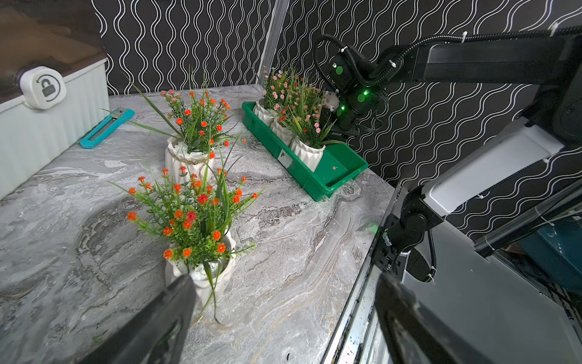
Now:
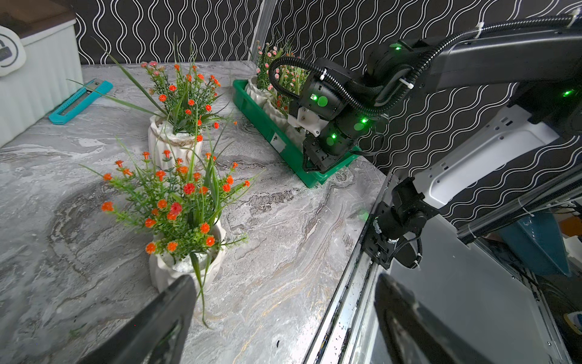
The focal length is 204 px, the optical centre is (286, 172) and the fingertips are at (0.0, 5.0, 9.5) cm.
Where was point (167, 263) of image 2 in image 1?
[182, 272]
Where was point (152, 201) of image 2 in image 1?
[169, 212]
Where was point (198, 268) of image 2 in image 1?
[211, 278]
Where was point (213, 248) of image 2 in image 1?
[224, 256]
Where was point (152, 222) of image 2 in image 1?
[169, 231]
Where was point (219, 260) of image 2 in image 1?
[229, 270]
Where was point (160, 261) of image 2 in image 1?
[175, 270]
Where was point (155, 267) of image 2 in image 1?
[171, 276]
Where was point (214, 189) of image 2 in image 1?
[225, 200]
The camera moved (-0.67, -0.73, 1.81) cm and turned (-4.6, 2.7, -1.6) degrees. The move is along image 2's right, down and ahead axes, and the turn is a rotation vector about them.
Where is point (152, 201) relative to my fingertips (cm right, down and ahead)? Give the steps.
In image 1: (169, 212)
Lens distortion: small
Corrected for the turn = (169, 212) rotated by (4.6, -2.7, 1.6) degrees = (156, 193)
Disparity in y = 193 - 201 = -8 px, too small to triangulate
Estimated depth ~ 20.6 cm
Right of the camera = (x - centre x) * depth / focal length = (152 - 286) * 20.6 / 204 = -13.5 cm
Down from the camera = (y - centre y) * depth / focal length = (201 - 172) * 20.6 / 204 = 2.9 cm
From the fingertips = (right, down, depth) - fingertips = (-13.5, 2.9, 20.6) - (0.0, 5.0, 9.5) = (-13.5, -2.1, 11.1) cm
Would closing now pinch that exact spot? no
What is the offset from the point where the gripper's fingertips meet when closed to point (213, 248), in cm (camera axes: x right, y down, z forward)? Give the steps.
In image 1: (224, 256)
Lens distortion: small, but non-square pixels can throw off triangulation
Estimated depth ~ 23.5 cm
Right of the camera ~ -8.4 cm
Down from the camera ~ 8.2 cm
From the fingertips = (right, down, depth) - fingertips = (-8.4, 8.2, 23.5) - (0.0, 5.0, 9.5) = (-8.4, 3.2, 14.0) cm
Would closing now pinch that exact spot? no
